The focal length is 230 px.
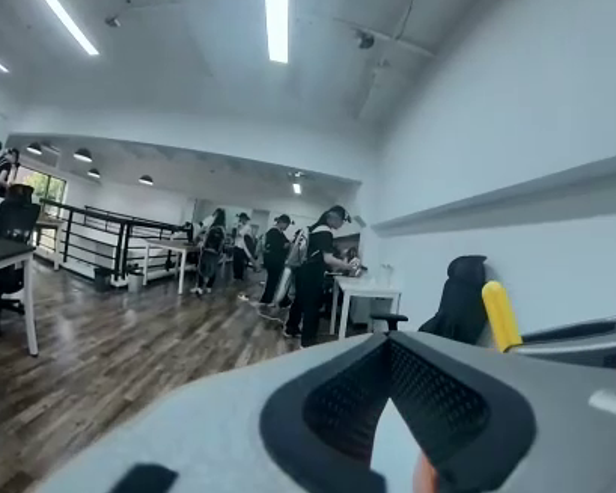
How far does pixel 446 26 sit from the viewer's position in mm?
1191

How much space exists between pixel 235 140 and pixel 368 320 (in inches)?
120.60

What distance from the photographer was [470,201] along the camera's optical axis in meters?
1.086

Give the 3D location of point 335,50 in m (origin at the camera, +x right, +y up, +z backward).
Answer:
(0.160, 2.153, -2.018)

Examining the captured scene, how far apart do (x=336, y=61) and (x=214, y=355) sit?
10.776ft

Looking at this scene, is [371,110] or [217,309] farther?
[217,309]

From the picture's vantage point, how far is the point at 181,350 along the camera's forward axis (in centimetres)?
197.5

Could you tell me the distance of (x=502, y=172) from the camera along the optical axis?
77.8cm

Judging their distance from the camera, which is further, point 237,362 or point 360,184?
point 360,184

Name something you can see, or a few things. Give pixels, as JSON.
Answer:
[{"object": "yellow handle", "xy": [500, 312]}]

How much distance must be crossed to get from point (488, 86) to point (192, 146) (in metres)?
3.526

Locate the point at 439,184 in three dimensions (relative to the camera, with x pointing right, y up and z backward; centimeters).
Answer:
(89.6, 43.1, -136.3)

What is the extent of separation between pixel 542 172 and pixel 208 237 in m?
4.197

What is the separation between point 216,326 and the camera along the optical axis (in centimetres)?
265.6

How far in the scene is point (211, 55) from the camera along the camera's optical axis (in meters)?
2.525

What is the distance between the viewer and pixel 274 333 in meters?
2.690

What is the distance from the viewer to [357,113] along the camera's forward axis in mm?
3017

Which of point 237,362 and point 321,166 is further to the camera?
point 321,166
